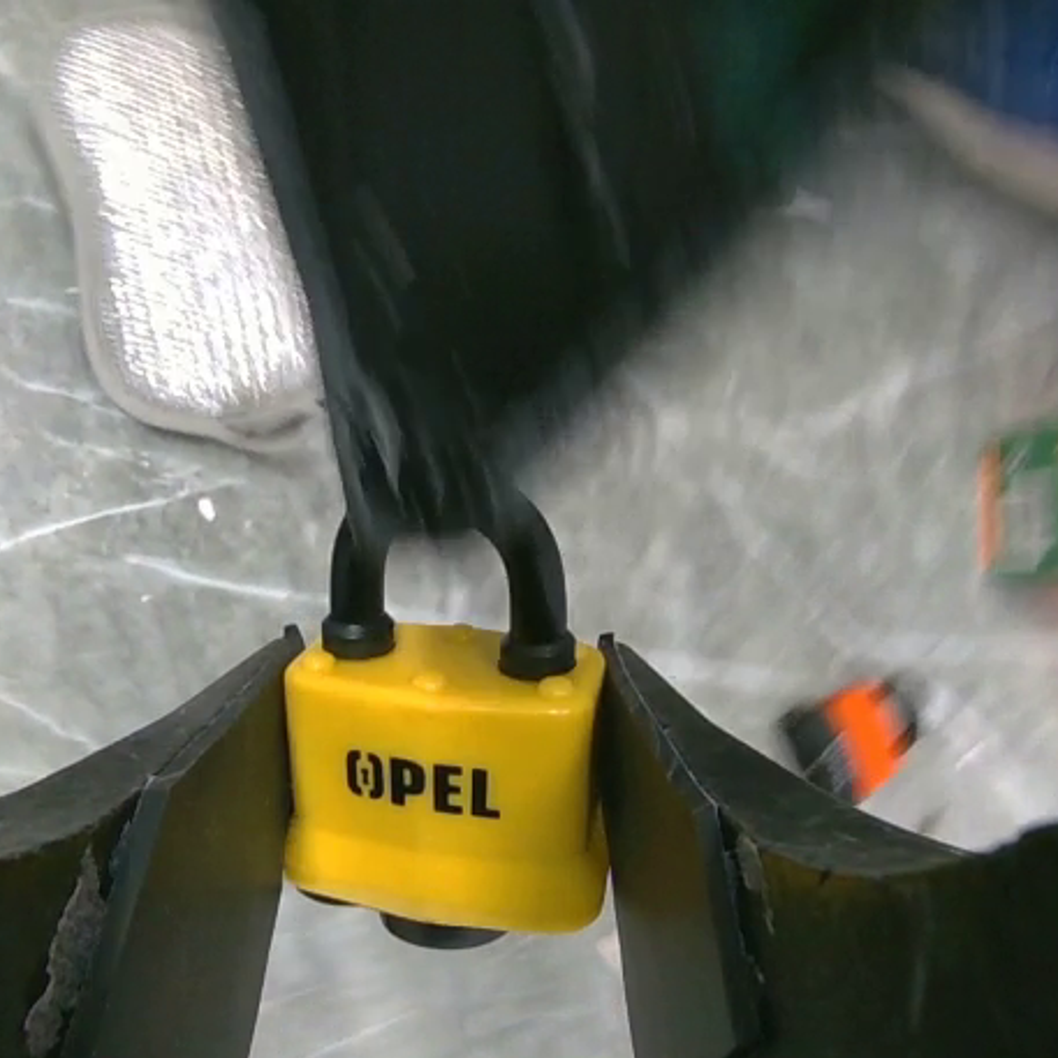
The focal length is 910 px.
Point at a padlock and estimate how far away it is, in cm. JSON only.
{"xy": [441, 739], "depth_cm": 11.9}
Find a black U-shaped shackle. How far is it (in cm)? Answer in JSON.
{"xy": [538, 649], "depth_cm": 12.4}
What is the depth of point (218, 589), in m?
0.327
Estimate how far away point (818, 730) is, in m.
0.374
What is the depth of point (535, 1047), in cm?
34.9
